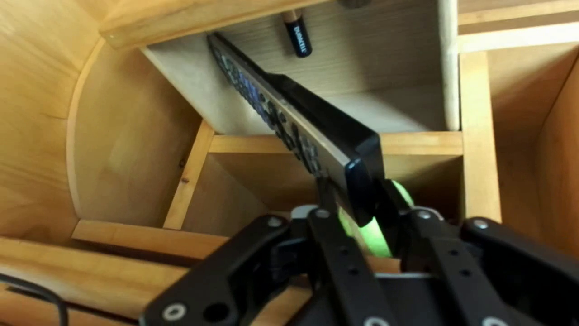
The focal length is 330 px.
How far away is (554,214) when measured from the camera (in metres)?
0.27

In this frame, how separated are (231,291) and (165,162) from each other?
0.31 meters

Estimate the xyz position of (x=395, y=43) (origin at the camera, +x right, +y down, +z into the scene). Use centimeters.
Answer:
(7.3, -8.5, 23.4)

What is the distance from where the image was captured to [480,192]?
0.631 feet

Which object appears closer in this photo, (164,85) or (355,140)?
(355,140)

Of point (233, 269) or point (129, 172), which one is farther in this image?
point (129, 172)

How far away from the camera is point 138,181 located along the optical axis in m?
0.34

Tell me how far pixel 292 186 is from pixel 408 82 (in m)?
0.13

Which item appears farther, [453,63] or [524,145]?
[524,145]

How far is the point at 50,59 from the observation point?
272 mm

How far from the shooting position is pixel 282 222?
0.12m

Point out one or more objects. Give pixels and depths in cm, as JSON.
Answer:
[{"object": "battery", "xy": [300, 39], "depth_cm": 23.9}, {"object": "dark remote", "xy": [289, 122], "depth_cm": 18.4}]

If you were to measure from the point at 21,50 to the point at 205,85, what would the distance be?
0.14 m

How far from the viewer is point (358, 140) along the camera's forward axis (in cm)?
14.6

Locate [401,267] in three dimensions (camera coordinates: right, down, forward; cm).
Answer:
(4.5, 4.3, 13.8)

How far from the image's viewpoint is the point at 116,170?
0.32 meters

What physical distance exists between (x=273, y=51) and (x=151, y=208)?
8.34 inches

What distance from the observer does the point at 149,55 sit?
224 mm
